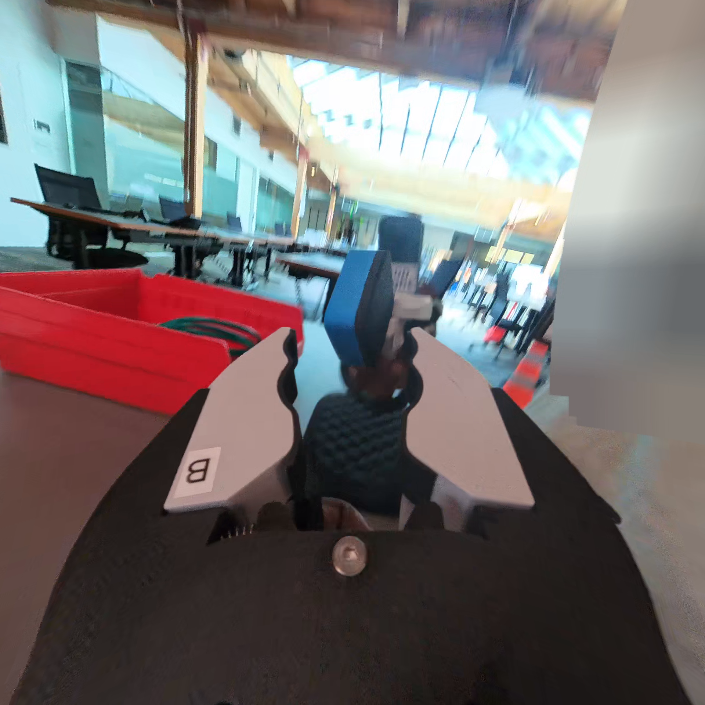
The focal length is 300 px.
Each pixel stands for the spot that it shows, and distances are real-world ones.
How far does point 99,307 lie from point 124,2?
18.238ft

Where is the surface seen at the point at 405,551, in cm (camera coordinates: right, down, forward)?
(0.9, 3.4, 5.0)

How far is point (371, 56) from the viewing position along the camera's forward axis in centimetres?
340.5

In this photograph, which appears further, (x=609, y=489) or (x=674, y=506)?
(x=609, y=489)

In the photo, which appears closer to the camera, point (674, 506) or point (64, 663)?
point (64, 663)

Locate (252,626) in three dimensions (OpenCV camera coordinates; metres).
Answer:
(-0.014, 0.039, 0.042)

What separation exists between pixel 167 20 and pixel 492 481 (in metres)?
5.68

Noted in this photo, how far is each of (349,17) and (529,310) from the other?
3.91 metres

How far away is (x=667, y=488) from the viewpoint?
5.61 inches

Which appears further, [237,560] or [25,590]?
[25,590]

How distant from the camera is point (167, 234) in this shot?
2446 mm

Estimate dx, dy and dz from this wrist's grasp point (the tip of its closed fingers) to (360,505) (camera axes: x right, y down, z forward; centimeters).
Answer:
(0.7, 13.5, 10.0)

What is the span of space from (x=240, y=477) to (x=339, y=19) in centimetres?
499.6

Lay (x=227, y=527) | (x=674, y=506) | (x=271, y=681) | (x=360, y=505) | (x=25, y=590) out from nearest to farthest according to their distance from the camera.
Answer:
(x=271, y=681)
(x=227, y=527)
(x=674, y=506)
(x=25, y=590)
(x=360, y=505)

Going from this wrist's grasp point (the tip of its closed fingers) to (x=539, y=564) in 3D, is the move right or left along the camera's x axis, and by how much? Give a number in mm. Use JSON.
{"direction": "right", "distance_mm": 33}

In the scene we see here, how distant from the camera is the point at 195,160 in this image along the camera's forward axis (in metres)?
3.96

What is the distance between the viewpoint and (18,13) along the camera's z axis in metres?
3.39

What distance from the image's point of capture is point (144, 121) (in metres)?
4.54

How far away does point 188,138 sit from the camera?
388.2 cm

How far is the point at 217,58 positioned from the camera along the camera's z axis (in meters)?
4.38

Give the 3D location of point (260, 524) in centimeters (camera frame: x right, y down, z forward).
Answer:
(-1.8, 3.3, 5.7)

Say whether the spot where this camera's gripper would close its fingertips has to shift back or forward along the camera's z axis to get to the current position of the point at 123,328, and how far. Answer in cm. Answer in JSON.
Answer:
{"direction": "forward", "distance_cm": 12.6}

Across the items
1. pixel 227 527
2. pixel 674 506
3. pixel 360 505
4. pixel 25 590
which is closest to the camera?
pixel 227 527

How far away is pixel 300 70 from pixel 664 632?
20.277ft

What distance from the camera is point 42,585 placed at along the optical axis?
0.16m

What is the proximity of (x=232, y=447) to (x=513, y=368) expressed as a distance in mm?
3626

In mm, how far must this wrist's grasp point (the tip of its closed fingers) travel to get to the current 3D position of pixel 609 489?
165
